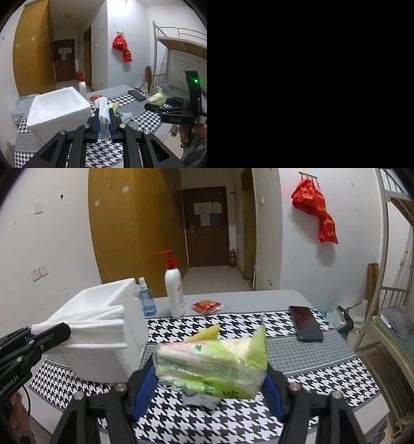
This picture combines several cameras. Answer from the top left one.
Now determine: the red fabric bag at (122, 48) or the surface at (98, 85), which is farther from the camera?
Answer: The surface at (98, 85)
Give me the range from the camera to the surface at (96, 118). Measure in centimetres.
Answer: 9 cm
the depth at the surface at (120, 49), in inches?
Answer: 56 in
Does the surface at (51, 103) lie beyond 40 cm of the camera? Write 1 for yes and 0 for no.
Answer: 0
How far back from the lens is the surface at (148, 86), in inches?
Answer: 86 in
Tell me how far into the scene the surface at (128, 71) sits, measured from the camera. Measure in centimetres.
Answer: 179 cm
